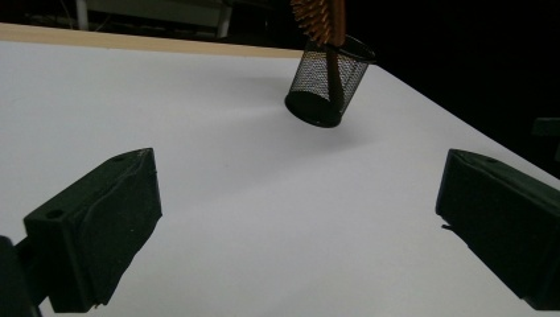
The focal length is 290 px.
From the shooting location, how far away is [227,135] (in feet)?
0.968

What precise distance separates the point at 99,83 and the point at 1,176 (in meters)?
0.139

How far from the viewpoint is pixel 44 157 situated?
0.667 ft

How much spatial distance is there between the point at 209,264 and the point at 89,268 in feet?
0.431

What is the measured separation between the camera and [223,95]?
13.98 inches

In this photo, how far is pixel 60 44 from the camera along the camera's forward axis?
0.347m

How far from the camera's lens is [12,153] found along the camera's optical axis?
197 mm

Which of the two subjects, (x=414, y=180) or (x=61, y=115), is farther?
(x=414, y=180)

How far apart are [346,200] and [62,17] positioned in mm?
1927

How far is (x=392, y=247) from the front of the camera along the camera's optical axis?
0.249 metres

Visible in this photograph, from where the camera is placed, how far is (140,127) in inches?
10.26

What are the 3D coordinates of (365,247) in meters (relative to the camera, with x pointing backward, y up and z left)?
(-0.239, -0.074, -0.071)

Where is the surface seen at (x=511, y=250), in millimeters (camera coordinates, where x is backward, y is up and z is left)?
(-69, -22, -57)

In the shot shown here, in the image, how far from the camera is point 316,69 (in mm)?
336

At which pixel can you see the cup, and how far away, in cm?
[326,82], 33.7 cm

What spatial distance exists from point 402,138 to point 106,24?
6.435ft

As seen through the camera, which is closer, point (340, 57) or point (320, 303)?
point (320, 303)

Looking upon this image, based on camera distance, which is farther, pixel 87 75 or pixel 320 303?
pixel 87 75
